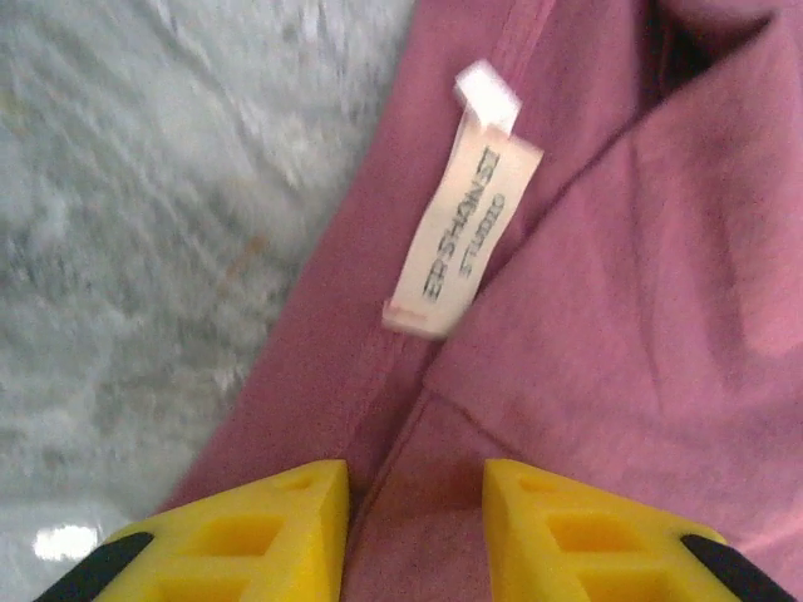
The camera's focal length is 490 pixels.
Q1. teleop here, will the sewn label at (492, 166) fit between the pads at 3 centimetres open? Reply YES or NO.
A1. YES.

Q2. Range to the maroon t-shirt at (622, 356)? A rough figure will do. Don't use digits.
A2. Eleven centimetres.

Q3. What depth does the camera see the sewn label at (492, 166) at? A rough figure will do. Don't use digits.
A3. Nine centimetres.

Q4. If you measured the sewn label at (492, 166) with a tape, what would you get along its longest side? A rough figure will do. Don't use digits.
A4. Four centimetres.

